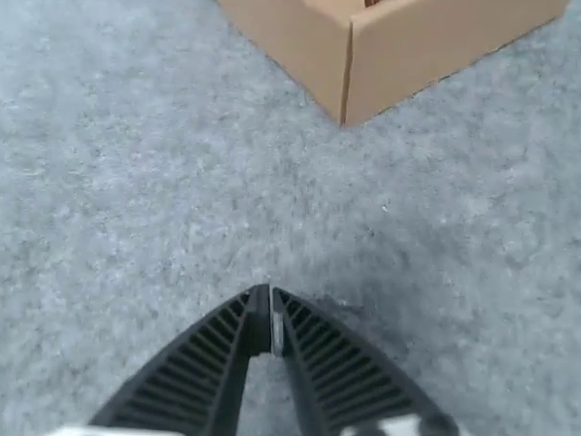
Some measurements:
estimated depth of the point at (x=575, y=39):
28 cm
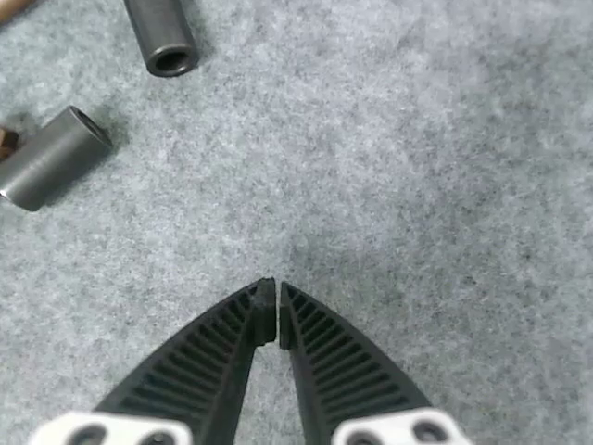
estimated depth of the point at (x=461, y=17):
14 cm
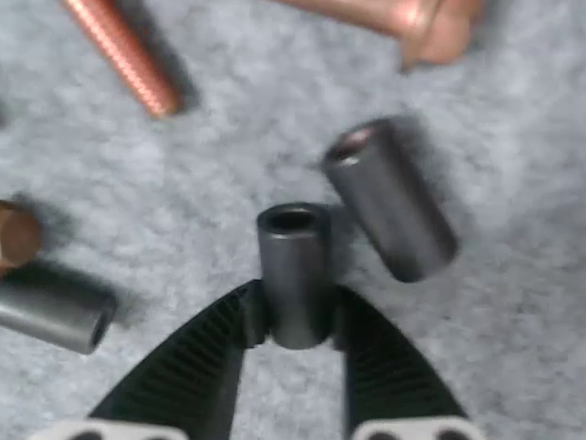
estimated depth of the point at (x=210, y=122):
10 cm
